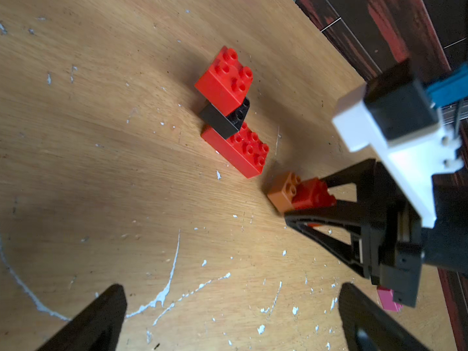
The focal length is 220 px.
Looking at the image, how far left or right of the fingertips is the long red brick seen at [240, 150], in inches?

0.5 inches right

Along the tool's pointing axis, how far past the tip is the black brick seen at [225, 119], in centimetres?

approximately 10.7 centimetres

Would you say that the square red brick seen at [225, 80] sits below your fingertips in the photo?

no

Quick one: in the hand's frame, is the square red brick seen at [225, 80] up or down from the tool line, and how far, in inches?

2.8 inches up

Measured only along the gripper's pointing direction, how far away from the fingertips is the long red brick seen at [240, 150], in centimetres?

approximately 12.1 centimetres

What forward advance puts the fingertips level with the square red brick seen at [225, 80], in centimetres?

approximately 9.9 centimetres

